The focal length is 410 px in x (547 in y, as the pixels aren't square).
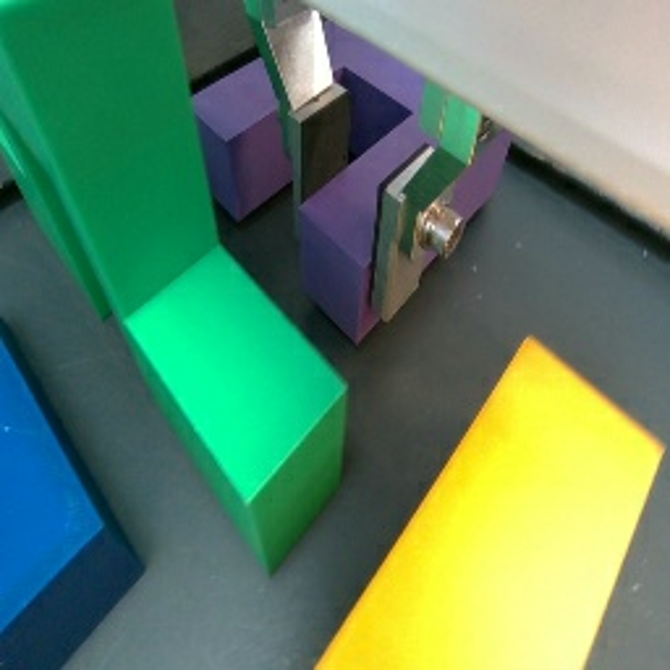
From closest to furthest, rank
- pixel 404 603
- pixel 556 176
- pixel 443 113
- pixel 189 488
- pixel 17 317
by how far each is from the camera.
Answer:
pixel 404 603, pixel 443 113, pixel 189 488, pixel 17 317, pixel 556 176

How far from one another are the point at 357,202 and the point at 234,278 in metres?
0.065

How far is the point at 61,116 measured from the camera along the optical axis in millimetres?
73

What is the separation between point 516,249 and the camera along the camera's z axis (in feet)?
0.601

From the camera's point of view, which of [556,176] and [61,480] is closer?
[61,480]

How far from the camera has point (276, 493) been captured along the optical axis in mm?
92

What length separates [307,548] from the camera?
4.83 inches

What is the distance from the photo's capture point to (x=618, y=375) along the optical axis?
0.154m

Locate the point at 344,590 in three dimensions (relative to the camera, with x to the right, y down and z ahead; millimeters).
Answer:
(5, 54, 117)

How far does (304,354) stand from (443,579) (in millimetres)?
48

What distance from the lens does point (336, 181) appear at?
6.41 inches

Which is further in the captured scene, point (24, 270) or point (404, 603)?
point (24, 270)

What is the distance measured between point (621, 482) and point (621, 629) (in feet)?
0.144

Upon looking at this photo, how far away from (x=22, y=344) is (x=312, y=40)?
136 mm

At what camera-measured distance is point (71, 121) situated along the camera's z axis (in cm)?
7.4

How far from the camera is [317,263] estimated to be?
16.2 centimetres

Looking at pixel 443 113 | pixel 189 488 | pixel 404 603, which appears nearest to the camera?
pixel 404 603

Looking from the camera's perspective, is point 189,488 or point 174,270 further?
point 189,488

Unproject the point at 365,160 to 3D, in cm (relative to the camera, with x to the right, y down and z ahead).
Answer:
(1.6, -5.5, 17.0)

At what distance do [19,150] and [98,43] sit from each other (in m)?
0.065

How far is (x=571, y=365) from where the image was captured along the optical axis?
0.155 meters

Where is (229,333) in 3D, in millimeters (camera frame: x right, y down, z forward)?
(-24, -1, 102)
